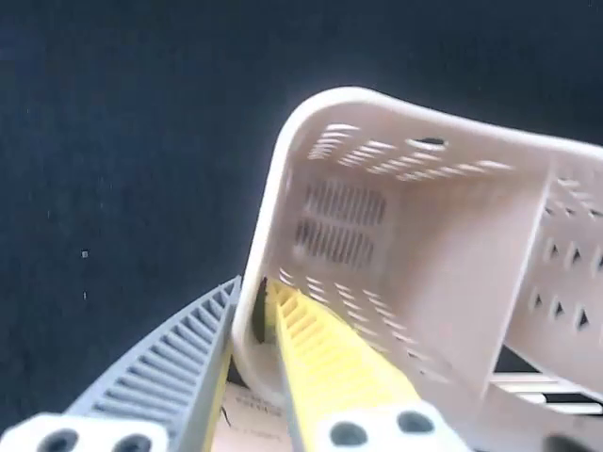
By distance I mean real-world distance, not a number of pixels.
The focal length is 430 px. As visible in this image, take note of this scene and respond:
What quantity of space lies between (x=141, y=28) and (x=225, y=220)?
136 millimetres

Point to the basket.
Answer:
(415,245)

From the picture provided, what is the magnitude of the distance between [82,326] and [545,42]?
337 millimetres

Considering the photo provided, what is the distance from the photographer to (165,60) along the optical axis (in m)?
0.273

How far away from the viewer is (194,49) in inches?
10.79

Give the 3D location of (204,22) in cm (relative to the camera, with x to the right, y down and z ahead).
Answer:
(-5.5, -12.7, 27.6)

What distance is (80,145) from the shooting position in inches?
10.53

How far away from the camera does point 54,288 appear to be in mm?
257

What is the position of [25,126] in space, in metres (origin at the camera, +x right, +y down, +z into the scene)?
(-0.165, -0.058, 0.268)

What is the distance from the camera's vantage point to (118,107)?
27.0cm

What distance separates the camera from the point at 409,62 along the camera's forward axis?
27.3 centimetres

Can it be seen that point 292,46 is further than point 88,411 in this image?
Yes

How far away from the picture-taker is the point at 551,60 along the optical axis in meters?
0.274

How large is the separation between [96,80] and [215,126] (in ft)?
0.265

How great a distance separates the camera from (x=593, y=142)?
26.8 centimetres

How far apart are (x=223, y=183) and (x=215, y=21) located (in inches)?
4.16

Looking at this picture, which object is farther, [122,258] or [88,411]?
[122,258]
